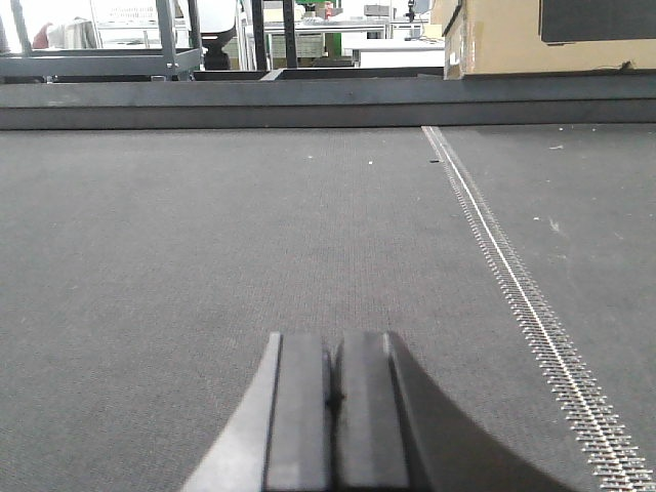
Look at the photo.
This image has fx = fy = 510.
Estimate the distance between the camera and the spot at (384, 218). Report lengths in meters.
0.533 metres

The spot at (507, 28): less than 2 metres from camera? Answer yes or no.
yes

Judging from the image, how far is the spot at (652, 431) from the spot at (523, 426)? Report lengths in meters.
0.067 metres

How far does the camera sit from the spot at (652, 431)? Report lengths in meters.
0.271 metres

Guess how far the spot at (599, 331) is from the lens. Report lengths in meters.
0.351 metres

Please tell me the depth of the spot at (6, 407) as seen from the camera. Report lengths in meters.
0.297 metres

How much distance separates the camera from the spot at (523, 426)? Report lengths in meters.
0.276 metres

